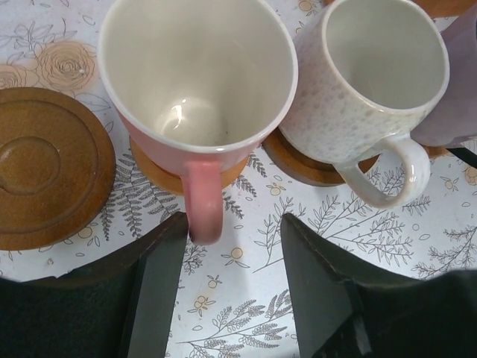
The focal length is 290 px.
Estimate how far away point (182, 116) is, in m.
0.198
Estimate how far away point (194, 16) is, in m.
0.142
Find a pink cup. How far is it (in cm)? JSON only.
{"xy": [199, 78], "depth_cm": 18.1}
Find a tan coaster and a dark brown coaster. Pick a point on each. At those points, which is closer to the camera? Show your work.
Tan coaster: pixel (57, 152), depth ≈ 19.5 cm
Dark brown coaster: pixel (310, 171), depth ≈ 22.3 cm
Compare the depths: 19.5 < 22.3
Closer: tan coaster
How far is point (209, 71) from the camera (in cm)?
17.5
